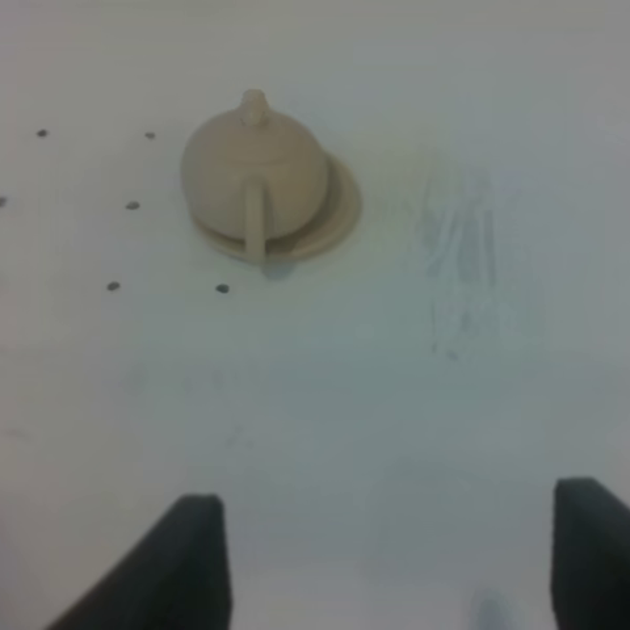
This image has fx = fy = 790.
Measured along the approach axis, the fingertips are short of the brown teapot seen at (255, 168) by 35.0 cm.
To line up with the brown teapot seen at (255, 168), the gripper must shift left.
